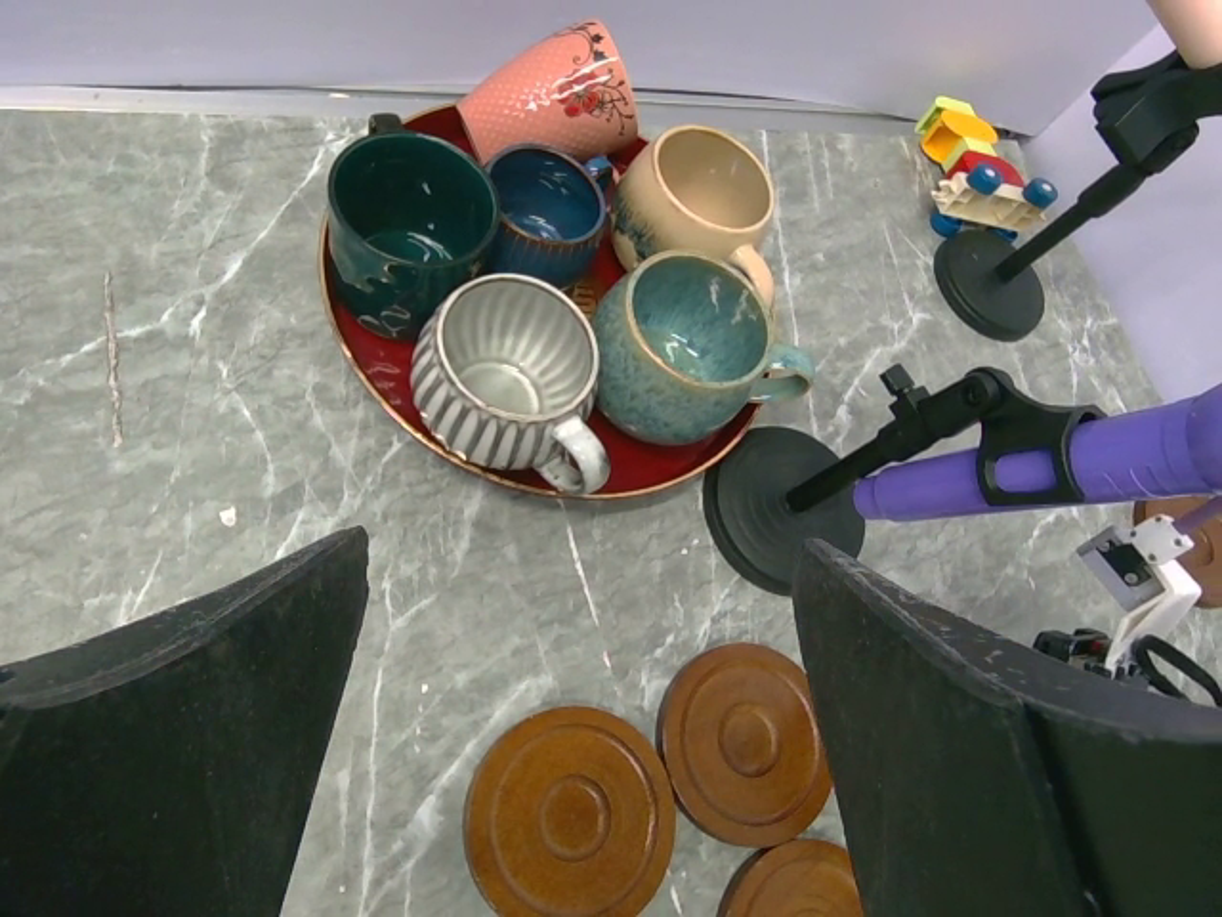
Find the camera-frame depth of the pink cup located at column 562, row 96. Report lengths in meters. around 0.461 m
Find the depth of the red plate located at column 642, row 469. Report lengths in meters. around 0.465 m
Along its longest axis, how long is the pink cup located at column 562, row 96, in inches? around 4.1 in
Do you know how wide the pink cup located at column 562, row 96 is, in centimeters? around 6.6 cm
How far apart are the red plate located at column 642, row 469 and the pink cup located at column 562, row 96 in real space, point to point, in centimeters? around 23.6 cm
